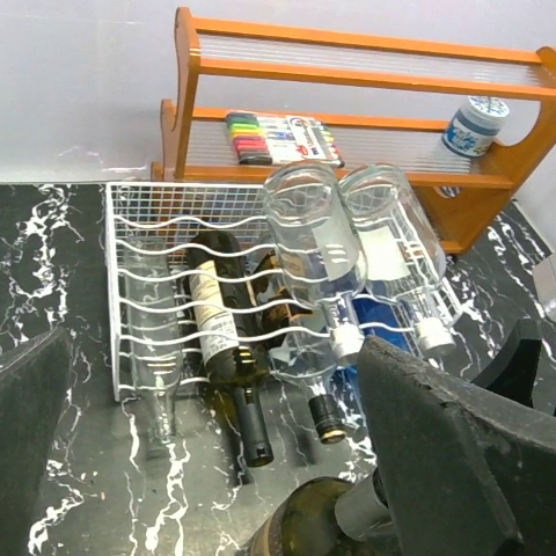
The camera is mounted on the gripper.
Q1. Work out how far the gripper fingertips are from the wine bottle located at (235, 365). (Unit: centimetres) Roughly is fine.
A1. 40 centimetres

